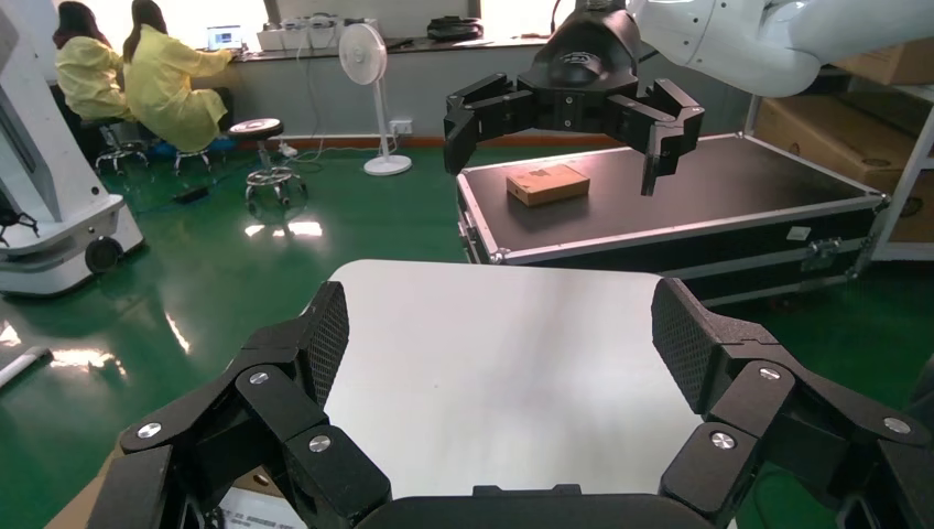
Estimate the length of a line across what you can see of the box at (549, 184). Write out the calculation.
Real size: about 29.5 cm
Edge pixels: (507, 192), (586, 178)
Apparent size = sqrt((586 - 507)^2 + (192 - 178)^2) = 80 px
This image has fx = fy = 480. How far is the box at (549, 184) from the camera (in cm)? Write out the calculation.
Depth = focal length * real size / apparent size = 480 * 29.5 / 80 = 177.0 cm
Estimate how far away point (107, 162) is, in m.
3.64
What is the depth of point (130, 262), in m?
2.46
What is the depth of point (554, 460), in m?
0.55
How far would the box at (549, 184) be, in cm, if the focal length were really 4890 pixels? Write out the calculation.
Depth = focal length * real size / apparent size = 4890 * 29.5 / 80 = 1803.2 cm
